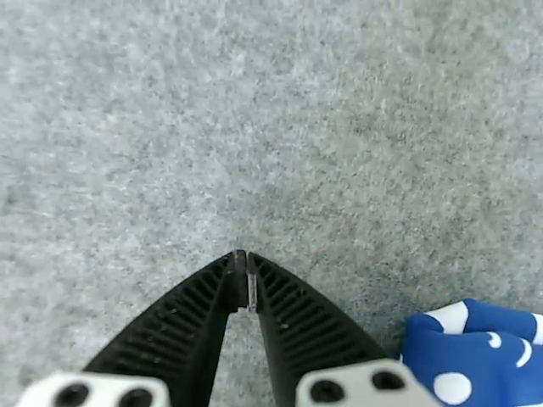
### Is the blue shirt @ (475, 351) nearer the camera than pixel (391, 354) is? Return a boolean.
true

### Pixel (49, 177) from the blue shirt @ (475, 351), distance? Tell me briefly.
Roughly 0.151 metres in a straight line.

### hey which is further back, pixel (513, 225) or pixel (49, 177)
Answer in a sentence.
The farther one is pixel (513, 225).

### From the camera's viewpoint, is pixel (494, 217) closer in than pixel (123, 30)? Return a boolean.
false

